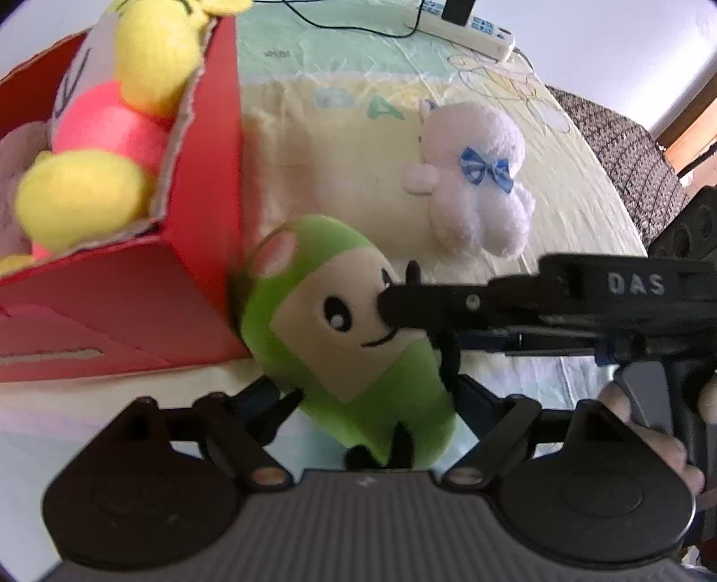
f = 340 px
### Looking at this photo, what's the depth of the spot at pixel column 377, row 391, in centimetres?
11.6

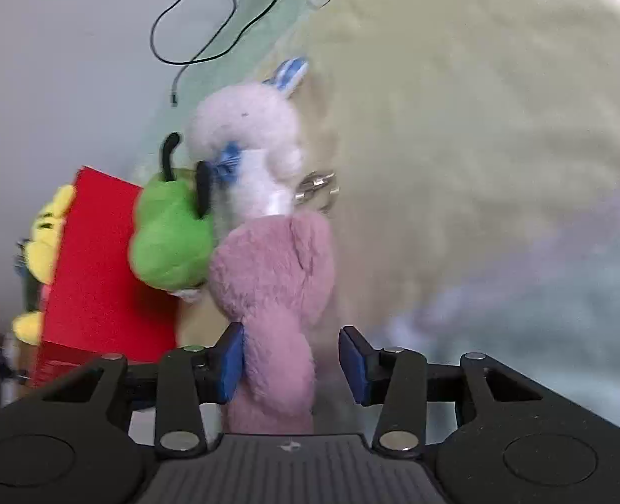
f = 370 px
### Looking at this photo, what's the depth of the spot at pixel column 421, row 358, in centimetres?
9.2

